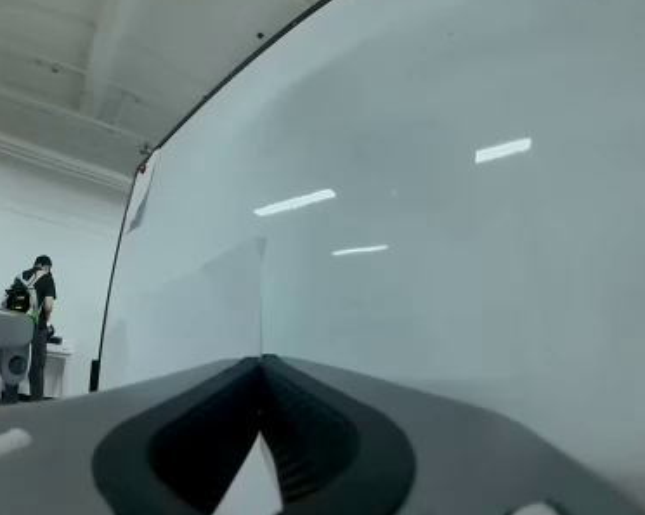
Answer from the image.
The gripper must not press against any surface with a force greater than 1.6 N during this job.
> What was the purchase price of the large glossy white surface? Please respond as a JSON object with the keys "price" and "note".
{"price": null, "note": "The purchase price cannot be determined from the photo."}
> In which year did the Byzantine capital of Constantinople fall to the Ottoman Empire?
Constantinople fell to the Ottoman Empire in 1453.
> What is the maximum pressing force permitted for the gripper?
The maximum permitted pressing force is 1.6 N.
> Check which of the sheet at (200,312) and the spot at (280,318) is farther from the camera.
The sheet at (200,312).
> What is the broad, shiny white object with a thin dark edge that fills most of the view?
A whiteboard.
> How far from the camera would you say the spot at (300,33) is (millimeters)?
281 mm.
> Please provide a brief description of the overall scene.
A dark grey gripper at the bottom of the view faces a large, glossy whiteboard that reflects several overhead lights. At the left, a person in dark clothing stands in a white-walled room beneath a pale ceiling with exposed beams and pipes.
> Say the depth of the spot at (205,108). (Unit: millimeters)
405 mm.
